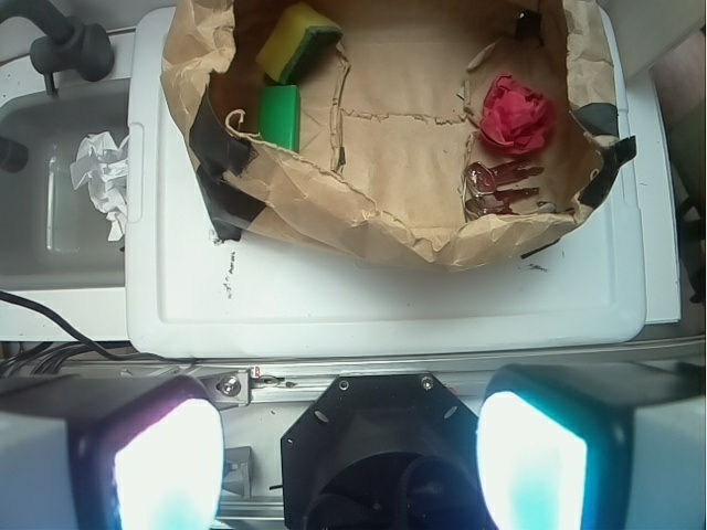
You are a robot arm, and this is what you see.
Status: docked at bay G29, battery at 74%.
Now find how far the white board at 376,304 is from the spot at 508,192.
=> 5.1in.
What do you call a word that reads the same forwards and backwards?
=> A palindrome
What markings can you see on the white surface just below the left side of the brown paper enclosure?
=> There are some small dark scuffs or smudges on it.
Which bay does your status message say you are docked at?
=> Bay G29
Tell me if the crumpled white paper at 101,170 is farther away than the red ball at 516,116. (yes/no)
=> Yes.
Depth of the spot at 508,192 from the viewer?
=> 10.7in.
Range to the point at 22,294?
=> 11.9in.
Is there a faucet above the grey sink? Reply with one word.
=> Yes
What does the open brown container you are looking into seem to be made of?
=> Brown paper or cardboard
